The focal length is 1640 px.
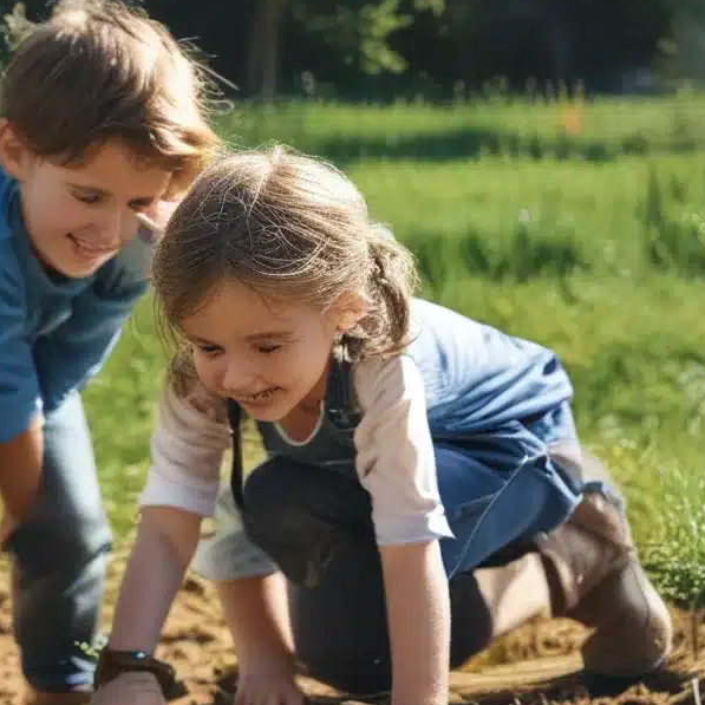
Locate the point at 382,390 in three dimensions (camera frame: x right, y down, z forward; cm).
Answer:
(5, 6, 269)

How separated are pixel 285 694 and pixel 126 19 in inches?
51.5

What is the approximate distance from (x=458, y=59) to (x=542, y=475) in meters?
22.3

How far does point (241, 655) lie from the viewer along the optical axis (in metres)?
3.08

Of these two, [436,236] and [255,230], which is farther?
[436,236]

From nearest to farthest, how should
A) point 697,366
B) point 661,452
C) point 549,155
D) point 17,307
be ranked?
point 17,307 → point 661,452 → point 697,366 → point 549,155

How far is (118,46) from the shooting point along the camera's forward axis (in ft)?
9.87

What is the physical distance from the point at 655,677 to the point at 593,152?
23.3 ft

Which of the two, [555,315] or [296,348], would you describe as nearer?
[296,348]

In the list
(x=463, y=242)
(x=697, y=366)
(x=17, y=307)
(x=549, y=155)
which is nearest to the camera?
(x=17, y=307)

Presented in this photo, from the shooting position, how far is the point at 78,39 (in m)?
3.02

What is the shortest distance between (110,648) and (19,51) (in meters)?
1.15

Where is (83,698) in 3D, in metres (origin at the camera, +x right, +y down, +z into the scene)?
(-0.58, 0.75, 3.49)

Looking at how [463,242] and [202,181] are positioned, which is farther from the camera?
[463,242]

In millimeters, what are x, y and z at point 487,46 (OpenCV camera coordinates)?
(1904, -4333, 23704)

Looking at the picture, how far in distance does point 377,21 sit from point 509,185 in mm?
17344

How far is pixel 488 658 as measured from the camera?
3.50 metres

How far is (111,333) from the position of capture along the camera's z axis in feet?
11.4

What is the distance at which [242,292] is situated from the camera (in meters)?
2.46

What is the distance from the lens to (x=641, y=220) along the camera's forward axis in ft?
22.6

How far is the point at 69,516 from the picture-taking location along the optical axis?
3.46 metres

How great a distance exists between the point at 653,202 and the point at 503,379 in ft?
12.8

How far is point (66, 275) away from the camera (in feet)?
10.5
